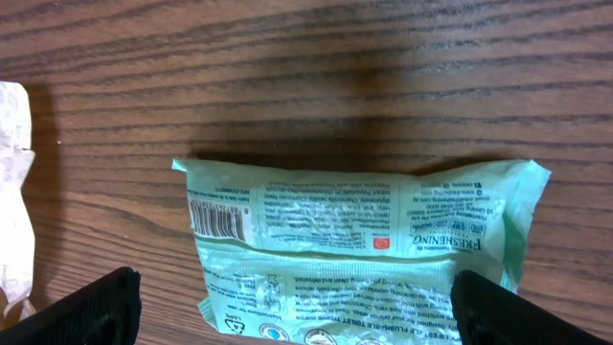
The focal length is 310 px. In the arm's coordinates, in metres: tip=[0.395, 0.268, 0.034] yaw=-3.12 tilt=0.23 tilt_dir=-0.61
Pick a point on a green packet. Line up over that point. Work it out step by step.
Green packet: at (335, 249)
Going straight down, the gripper lands at: (311, 258)
Error right in the image ≈ 0.009 m
Error up in the image ≈ 0.004 m
Image right, in the arm's axes = (cos(yaw), sin(yaw)) = (cos(-3.12), sin(-3.12)) = (-1.000, -0.022)
Image up, in the arm's axes = (-sin(yaw), cos(yaw)) = (0.022, -1.000)
Move = error right × image right + error up × image up = 0.009 × (-1.000, -0.022) + 0.004 × (0.022, -1.000) = (-0.009, -0.004) m
New position = tip + move = (0.395, 0.268) + (-0.009, -0.004) = (0.386, 0.264) m
Length of the move = √((-0.009)² + (-0.004)²) = 0.010 m
Lined up to begin with (within 0.02 m)? 0.010 < 0.02, so yes
